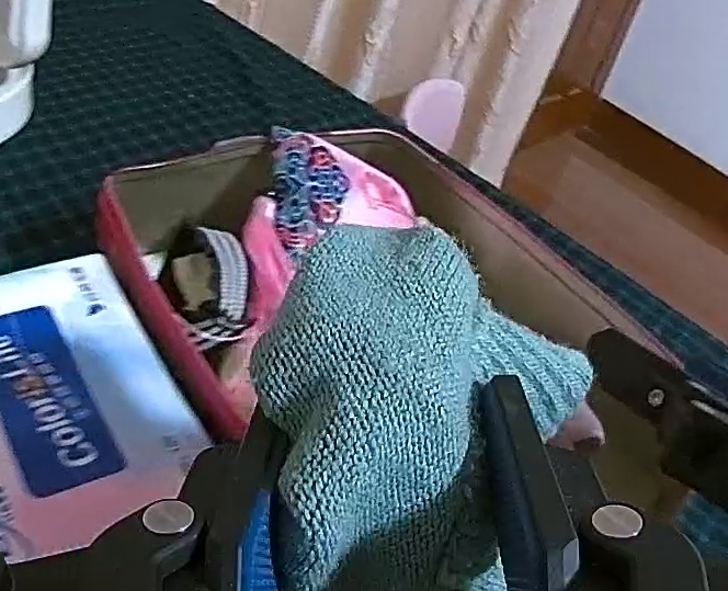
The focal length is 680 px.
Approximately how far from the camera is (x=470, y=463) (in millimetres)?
105

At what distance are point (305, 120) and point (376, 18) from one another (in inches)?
26.52

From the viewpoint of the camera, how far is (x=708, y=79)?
2.242 m

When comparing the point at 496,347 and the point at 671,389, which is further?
the point at 671,389

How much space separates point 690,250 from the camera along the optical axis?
219.1 centimetres

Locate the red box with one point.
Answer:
[160, 274]

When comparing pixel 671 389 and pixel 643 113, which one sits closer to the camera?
pixel 671 389

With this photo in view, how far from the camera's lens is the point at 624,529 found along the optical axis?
77 mm

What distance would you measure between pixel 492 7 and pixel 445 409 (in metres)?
1.376

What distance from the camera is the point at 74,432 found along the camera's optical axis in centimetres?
18.6

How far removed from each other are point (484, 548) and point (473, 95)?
1484 millimetres

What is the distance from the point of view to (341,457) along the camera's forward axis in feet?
0.326

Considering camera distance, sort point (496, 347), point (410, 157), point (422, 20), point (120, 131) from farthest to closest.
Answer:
point (422, 20) > point (120, 131) > point (410, 157) > point (496, 347)

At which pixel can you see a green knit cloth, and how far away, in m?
(379, 417), 0.103 m

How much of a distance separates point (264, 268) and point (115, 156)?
17.5cm

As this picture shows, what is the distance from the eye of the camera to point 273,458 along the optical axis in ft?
0.328

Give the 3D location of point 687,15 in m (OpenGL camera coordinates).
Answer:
(1.230, 1.034, -2.191)

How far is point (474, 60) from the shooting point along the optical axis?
1.404m

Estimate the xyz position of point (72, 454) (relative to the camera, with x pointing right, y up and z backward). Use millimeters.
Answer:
(-84, -48, -180)
